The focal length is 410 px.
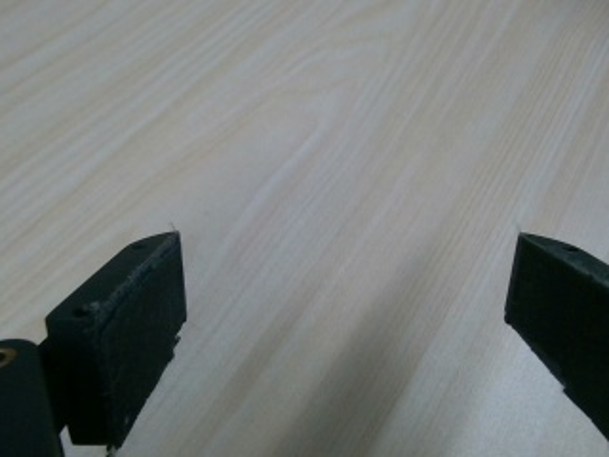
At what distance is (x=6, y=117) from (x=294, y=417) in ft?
0.570

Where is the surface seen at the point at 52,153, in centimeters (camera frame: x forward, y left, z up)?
(17.1, 10.4, 3.1)

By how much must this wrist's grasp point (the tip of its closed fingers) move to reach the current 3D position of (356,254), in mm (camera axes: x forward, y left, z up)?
(39, -8, -2)

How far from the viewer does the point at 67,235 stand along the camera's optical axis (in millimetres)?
154

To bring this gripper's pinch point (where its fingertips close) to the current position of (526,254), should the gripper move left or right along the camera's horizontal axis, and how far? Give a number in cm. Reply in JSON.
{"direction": "right", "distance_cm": 3.7}

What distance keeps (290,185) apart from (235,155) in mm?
27

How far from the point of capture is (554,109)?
186mm

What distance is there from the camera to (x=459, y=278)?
0.148 meters

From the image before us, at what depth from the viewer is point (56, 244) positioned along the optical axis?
15.2 centimetres

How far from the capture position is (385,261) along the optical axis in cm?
15.1

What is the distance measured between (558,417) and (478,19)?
0.190 metres

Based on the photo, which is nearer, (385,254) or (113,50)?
(385,254)

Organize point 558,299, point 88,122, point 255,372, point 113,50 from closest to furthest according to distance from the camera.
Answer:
point 558,299 → point 255,372 → point 88,122 → point 113,50

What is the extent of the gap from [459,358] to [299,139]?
0.344 feet

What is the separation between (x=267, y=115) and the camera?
18.2cm

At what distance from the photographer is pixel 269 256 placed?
15.1cm

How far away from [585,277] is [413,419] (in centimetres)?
7.6

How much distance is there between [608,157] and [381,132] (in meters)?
0.098

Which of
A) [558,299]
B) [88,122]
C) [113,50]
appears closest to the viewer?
[558,299]

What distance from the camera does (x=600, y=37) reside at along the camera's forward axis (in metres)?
0.209

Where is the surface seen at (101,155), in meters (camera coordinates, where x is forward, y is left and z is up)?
(0.171, 0.084, 0.030)

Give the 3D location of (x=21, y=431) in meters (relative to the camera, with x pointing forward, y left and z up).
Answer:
(0.048, 0.033, -0.024)

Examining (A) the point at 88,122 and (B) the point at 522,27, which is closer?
(A) the point at 88,122

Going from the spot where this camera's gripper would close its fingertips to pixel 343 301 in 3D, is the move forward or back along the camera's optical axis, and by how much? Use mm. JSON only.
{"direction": "forward", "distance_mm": 30}

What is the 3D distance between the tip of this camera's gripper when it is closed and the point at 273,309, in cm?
4.2

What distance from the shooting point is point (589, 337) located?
0.073 metres

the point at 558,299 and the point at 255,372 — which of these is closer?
the point at 558,299
